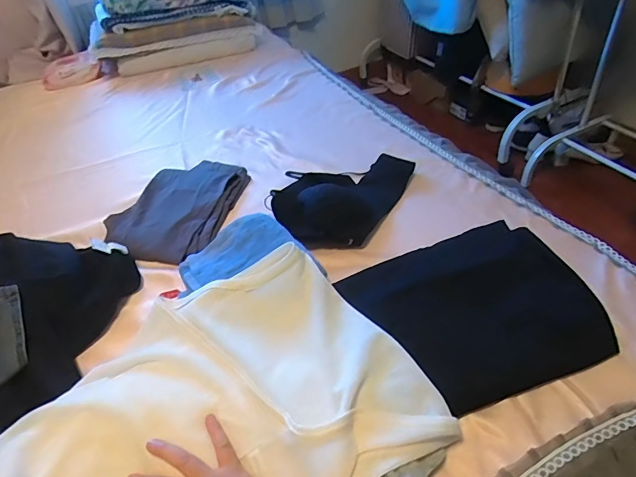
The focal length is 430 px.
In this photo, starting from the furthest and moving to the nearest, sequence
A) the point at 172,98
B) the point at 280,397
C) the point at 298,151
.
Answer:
the point at 172,98 → the point at 298,151 → the point at 280,397

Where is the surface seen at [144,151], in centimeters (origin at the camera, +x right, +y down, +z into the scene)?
(-42.4, -21.3, 103.9)

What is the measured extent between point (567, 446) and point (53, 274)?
72.6 cm

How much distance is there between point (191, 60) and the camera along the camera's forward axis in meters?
1.48

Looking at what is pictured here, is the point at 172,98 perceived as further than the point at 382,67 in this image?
No

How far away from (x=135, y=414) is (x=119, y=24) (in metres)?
1.28

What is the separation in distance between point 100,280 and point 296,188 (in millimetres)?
356

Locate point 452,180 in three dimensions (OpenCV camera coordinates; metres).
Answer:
(0.262, -0.114, 0.830)

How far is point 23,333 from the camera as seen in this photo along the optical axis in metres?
0.59

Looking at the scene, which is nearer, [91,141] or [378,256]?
[378,256]

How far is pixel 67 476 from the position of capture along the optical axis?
1.490 feet

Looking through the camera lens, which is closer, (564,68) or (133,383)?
(133,383)

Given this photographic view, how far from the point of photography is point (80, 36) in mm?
1546

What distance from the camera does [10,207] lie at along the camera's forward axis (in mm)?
922

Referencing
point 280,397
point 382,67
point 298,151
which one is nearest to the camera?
point 280,397

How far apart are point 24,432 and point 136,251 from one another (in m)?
0.32

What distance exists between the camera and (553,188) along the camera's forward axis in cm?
149.8

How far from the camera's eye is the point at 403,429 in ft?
1.45

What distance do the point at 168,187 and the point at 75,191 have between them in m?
0.26

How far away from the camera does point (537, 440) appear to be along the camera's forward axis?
472mm

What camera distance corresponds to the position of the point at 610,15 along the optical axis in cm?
134.5

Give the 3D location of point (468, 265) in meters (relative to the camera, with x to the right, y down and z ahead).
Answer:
(0.221, 0.040, 0.626)

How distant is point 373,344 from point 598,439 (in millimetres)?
266
